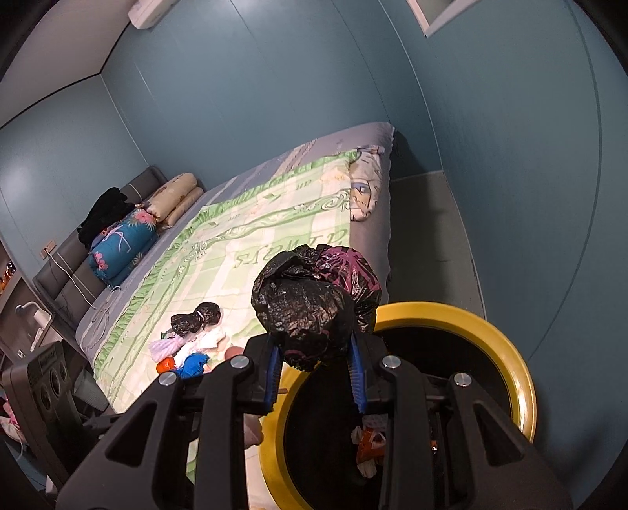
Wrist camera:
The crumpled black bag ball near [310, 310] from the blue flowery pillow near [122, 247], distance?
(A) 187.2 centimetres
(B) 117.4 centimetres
A
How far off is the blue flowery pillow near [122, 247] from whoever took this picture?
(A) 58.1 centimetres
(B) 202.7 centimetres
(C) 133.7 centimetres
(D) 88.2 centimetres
C
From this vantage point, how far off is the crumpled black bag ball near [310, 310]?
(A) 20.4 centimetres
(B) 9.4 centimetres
B
